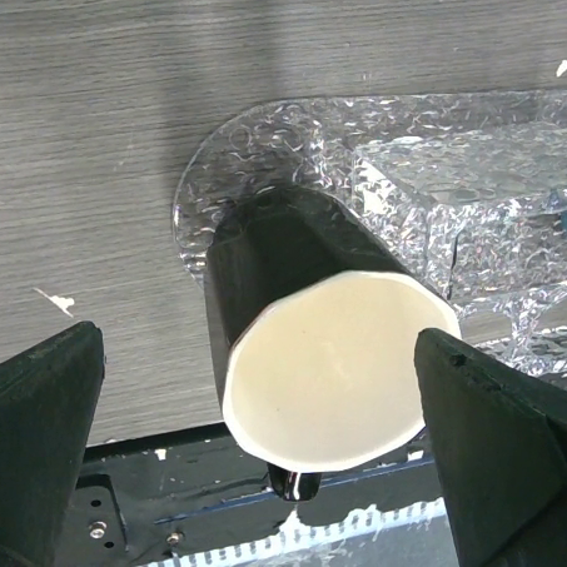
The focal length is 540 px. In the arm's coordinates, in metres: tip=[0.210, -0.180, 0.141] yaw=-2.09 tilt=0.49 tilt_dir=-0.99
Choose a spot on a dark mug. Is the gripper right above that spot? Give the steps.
Dark mug: at (319, 309)
Spot straight below the gripper: (244, 304)
Gap right in the picture ≈ 0.023 m
Gap up in the picture ≈ -0.003 m
Picture right, in the arm's axes = (cos(yaw), sin(yaw)) = (cos(-2.09), sin(-2.09)) = (-0.496, -0.868)
Picture up, in the arm's axes = (-sin(yaw), cos(yaw)) = (0.868, -0.496)
Move = gap right × picture right + gap up × picture up = 0.023 × (-0.496, -0.868) + (-0.003) × (0.868, -0.496) = (-0.014, -0.018) m
Goal = tip + move = (0.210, -0.180) + (-0.014, -0.018) = (0.196, -0.198) m
Distance to move = √((-0.014)² + (-0.018)²) = 0.023 m
Lined up (within 0.02 m)? 0.023 ≥ 0.02, so no
